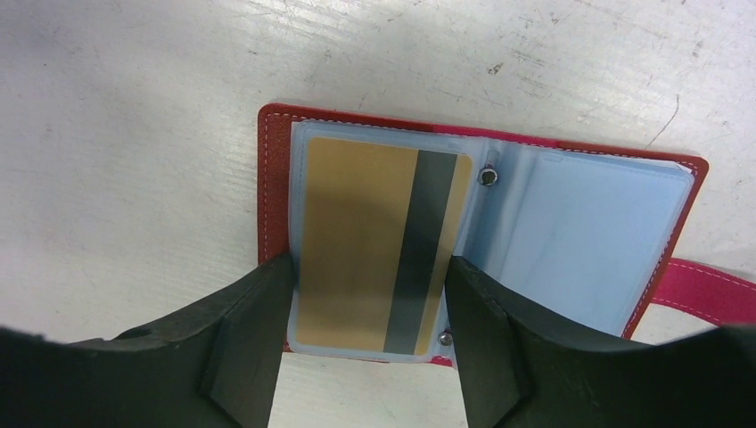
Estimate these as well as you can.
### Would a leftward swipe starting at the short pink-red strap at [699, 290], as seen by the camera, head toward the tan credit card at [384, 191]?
yes

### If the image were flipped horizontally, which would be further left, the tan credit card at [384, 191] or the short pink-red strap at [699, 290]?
the short pink-red strap

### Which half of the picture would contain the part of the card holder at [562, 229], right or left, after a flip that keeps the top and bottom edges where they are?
left

